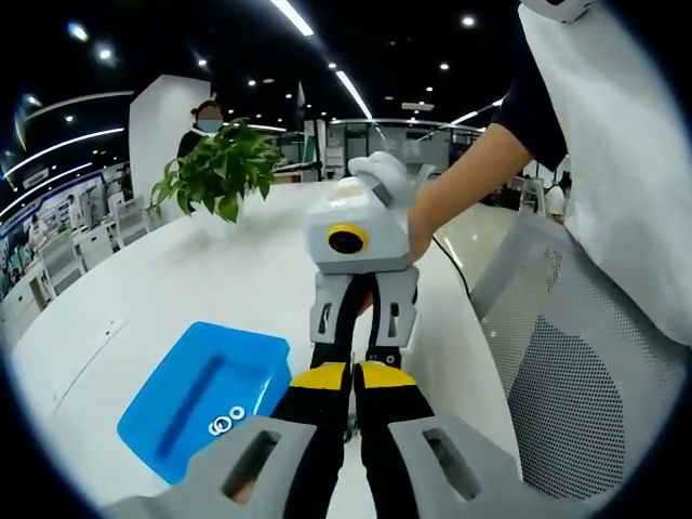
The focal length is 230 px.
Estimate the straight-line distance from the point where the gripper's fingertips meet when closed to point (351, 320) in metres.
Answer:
0.07

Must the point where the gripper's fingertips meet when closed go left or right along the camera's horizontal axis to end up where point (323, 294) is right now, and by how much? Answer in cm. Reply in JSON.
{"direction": "left", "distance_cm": 2.6}

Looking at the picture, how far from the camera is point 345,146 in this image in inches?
199.06

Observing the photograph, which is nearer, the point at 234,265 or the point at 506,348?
the point at 506,348

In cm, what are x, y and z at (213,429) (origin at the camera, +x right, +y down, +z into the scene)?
(-12.5, 15.4, 13.6)

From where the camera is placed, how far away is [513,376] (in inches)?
7.72

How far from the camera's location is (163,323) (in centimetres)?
26.4

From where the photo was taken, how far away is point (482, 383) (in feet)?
0.61

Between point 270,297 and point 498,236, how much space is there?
351.5 centimetres

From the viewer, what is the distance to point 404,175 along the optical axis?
0.498ft

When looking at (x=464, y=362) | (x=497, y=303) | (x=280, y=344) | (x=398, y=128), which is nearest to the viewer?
(x=280, y=344)

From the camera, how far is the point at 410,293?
6.46 inches

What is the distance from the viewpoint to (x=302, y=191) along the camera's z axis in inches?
51.15

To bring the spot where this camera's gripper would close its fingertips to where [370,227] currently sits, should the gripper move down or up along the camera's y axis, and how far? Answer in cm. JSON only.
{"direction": "up", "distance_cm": 8.0}

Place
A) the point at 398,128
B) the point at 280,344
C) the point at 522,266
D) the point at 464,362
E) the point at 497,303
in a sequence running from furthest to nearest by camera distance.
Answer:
the point at 398,128 > the point at 497,303 > the point at 522,266 > the point at 464,362 > the point at 280,344

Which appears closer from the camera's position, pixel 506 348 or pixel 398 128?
pixel 506 348

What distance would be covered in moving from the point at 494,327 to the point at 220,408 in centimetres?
35.6

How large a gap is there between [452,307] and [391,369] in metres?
0.25

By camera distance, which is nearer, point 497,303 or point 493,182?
point 493,182

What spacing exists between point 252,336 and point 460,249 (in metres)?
2.72

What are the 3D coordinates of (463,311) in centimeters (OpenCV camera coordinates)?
(16.3, 7.4, 29.6)

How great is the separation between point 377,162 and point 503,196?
5.64 m

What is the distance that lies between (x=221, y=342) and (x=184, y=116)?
11.517ft

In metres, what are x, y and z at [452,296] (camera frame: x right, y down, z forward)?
(0.160, 0.056, 0.330)

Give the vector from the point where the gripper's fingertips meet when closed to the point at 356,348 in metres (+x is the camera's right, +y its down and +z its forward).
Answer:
(0.003, 0.042, 0.134)

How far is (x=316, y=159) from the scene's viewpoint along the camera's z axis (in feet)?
6.05

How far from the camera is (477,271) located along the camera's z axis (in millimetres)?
2028
